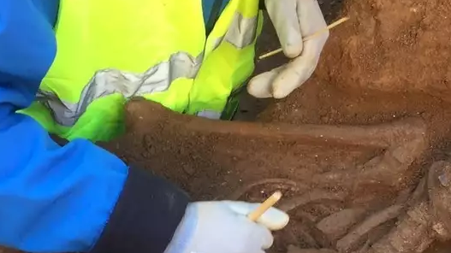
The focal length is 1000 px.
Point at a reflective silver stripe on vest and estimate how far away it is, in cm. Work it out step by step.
Location: (123, 86)
Endpoints: (49, 108), (202, 60)
Span in pixels = sqrt((202 - 49)^2 + (108 - 60)^2) = 160 px
Actual span ≈ 18.0 cm
Distance = focal length * actual span / span in pixels = 1000 * 18.0 / 160 = 112.5 cm
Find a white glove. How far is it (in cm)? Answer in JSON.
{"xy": [292, 25], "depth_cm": 113.4}
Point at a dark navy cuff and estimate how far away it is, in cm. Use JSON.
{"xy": [141, 222], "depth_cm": 101.2}
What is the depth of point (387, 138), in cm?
116.9
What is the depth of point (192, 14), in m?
1.047
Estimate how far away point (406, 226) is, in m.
1.151
